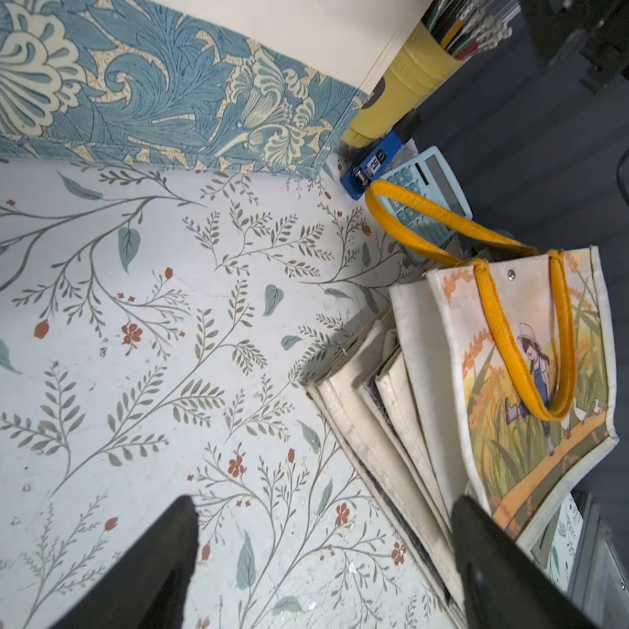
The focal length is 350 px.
<question>The bag at (502, 328), the yellow handle at (391, 191): which is nearer to the fingertips?</question>
<answer>bag</answer>
